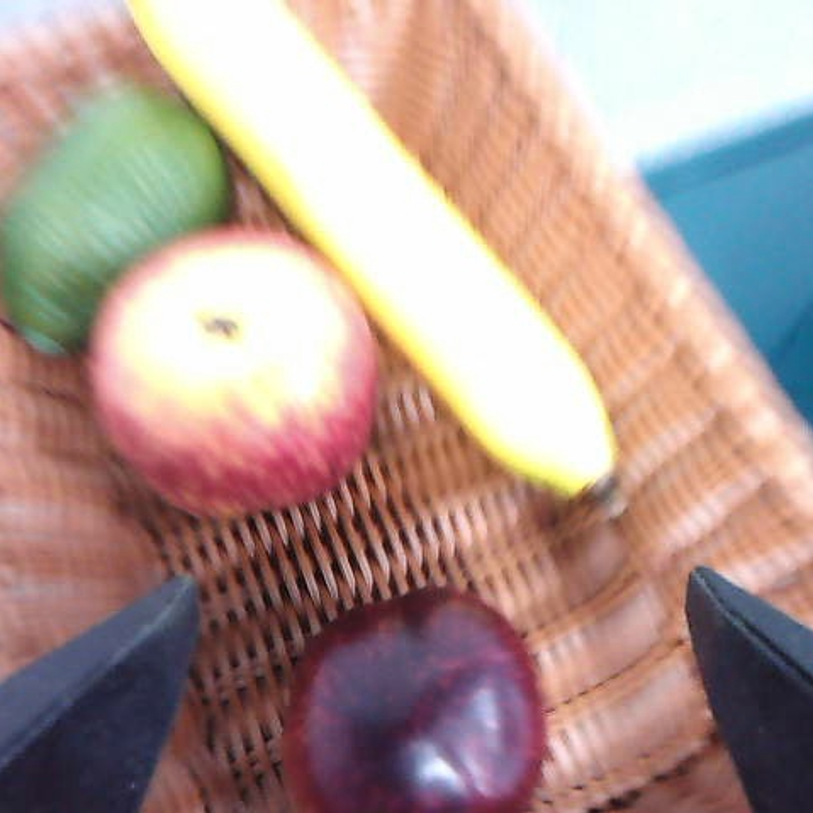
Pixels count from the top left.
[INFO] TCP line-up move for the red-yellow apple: Left 2in, then up 1in.
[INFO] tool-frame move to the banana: Left 1in, then up 1in, then forward 4in.
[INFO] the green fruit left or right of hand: Left.
